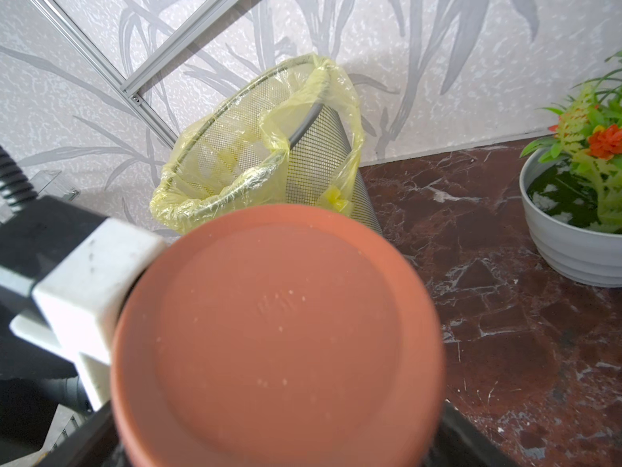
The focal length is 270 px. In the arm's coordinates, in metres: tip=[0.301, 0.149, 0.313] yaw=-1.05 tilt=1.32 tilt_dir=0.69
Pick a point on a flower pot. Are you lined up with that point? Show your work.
Flower pot: at (579, 258)
Going straight down, the gripper lands at: (274, 386)
Gap right in the picture ≈ 0.190 m
Gap up in the picture ≈ 0.134 m
Picture right, in the arm's axes = (cos(yaw), sin(yaw)) = (cos(-1.05), sin(-1.05)) = (0.498, -0.867)
Picture up, in the arm's axes = (-sin(yaw), cos(yaw)) = (0.867, 0.498)
Move = gap right · picture right + gap up · picture up = 0.190 · (0.498, -0.867) + 0.134 · (0.867, 0.498) = (0.211, -0.098) m
Goal = tip + move = (0.301, 0.149) + (0.211, -0.098) = (0.512, 0.051) m
Length of the move = √(0.211² + (-0.098)²) = 0.233 m
Lined up (within 0.02 m)? 0.233 ≥ 0.02, so no
